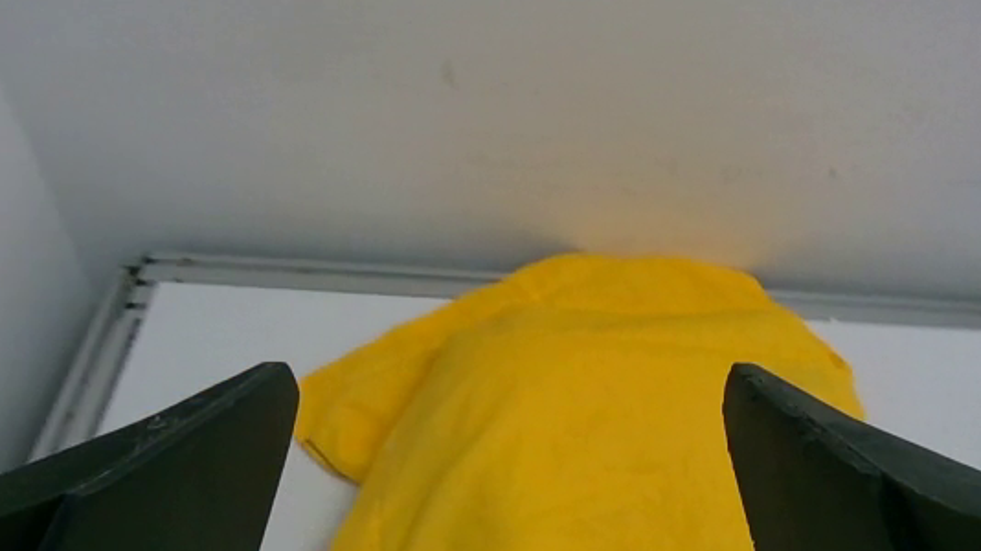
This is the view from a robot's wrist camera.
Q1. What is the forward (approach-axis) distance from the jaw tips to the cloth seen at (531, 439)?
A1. I'd say 0.15 metres.

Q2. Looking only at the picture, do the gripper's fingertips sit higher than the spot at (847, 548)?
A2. Yes.

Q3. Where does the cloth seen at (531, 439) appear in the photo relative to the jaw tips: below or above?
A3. The cloth seen at (531, 439) appears below the jaw tips in the photo.

